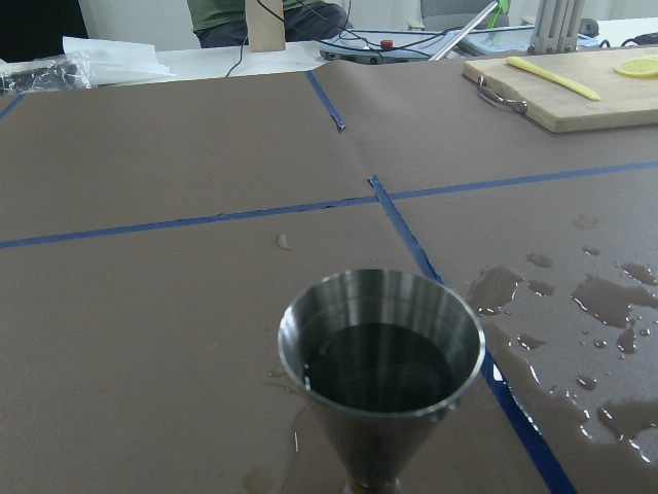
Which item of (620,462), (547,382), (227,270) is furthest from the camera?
(227,270)

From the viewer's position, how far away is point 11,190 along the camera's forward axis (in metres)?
0.43

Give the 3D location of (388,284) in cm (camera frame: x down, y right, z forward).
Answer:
(1.0, 1.6, 13.2)

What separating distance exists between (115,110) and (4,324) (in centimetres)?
38.4

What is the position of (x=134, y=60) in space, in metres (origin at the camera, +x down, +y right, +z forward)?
(-0.419, -0.432, 1.056)

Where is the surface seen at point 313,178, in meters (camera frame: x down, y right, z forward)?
(-0.064, -0.015, 0.431)

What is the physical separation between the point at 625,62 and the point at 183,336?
663mm

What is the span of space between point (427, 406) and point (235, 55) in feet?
4.09

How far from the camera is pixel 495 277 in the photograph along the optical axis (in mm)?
309

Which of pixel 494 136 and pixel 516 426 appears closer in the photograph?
pixel 516 426

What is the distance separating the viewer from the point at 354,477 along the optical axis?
0.592 ft

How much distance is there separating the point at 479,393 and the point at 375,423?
0.14m

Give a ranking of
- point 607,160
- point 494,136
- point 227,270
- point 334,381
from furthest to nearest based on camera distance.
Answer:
point 494,136 → point 607,160 → point 227,270 → point 334,381

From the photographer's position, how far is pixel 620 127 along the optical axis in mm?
509

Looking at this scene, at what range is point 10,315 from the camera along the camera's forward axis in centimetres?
29.2

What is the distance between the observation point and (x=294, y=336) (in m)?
0.12

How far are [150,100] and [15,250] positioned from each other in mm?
338

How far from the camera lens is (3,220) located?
1.261 ft

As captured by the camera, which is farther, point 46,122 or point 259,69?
point 259,69

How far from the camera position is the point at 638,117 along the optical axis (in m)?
0.51

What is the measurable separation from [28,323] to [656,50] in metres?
0.85

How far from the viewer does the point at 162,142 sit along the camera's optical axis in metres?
0.51

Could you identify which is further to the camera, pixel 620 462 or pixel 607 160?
pixel 607 160
